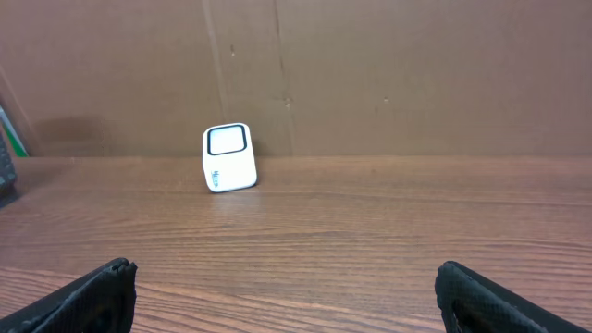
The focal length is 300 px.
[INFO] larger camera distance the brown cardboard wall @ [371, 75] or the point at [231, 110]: point at [231, 110]
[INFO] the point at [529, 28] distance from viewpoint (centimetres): 46.3
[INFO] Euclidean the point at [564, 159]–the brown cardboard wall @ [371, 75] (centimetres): 36.5
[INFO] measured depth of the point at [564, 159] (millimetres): 517
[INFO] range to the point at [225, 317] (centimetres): 29.9
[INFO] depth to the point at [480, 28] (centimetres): 47.9
